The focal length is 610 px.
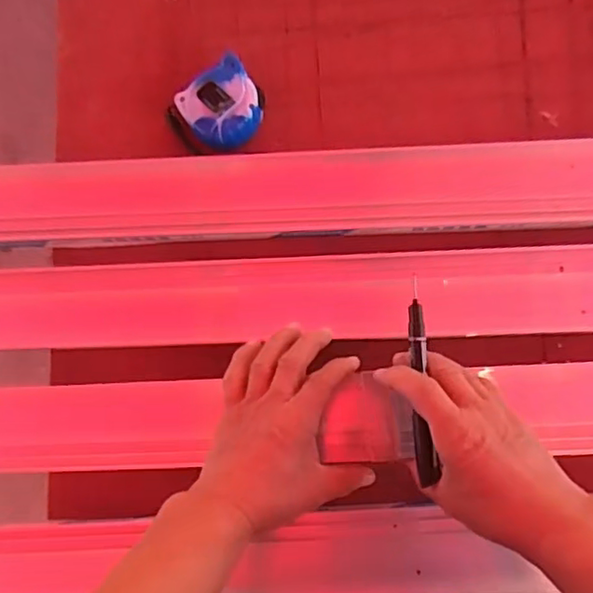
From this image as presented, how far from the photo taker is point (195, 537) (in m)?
0.37

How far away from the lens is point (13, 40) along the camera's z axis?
1.29 metres

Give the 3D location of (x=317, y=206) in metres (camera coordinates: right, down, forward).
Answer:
(0.019, -0.080, 0.545)

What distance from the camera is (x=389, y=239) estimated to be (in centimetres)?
52.8

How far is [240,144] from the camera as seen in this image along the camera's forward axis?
550mm

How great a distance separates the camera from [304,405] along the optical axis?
45.1 centimetres

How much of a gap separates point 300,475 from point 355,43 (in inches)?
15.63

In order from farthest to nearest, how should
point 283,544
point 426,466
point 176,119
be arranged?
1. point 283,544
2. point 176,119
3. point 426,466

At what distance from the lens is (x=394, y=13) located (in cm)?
58.2

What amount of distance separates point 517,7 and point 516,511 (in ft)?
1.44

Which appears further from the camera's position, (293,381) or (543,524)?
(293,381)

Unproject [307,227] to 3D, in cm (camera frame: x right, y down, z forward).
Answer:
(0.9, -6.1, 54.0)

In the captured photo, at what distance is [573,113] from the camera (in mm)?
540

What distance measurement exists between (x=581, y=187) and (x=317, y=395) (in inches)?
11.26

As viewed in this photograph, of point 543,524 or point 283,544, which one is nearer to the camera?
point 543,524

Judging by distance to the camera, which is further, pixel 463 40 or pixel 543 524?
pixel 463 40

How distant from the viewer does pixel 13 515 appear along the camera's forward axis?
1.29 metres

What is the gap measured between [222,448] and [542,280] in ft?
0.97

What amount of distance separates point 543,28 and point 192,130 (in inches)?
12.91

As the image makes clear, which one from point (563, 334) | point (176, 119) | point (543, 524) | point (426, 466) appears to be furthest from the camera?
point (176, 119)

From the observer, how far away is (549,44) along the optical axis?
55.0cm

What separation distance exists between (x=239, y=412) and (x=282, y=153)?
0.782ft

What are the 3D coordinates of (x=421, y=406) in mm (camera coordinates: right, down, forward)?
(84, 74, 413)
